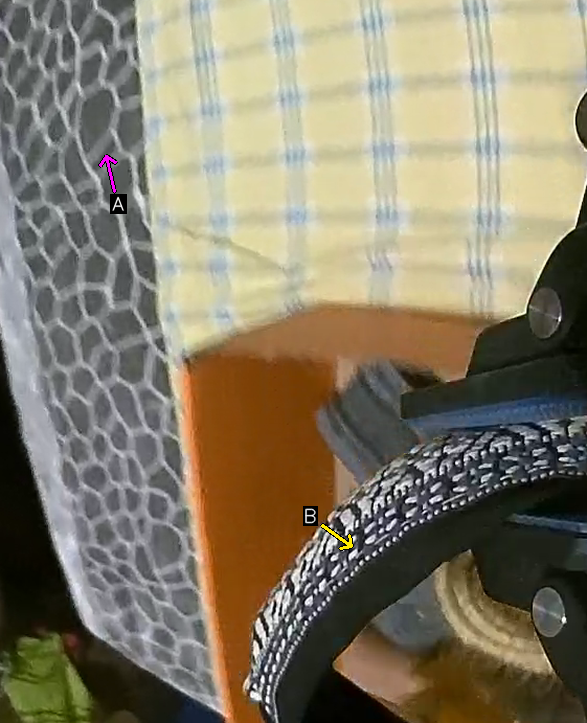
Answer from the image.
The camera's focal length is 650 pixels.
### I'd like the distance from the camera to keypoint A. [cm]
36.9 cm

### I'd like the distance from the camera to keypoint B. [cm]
10.8 cm

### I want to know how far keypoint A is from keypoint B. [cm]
33.0 cm

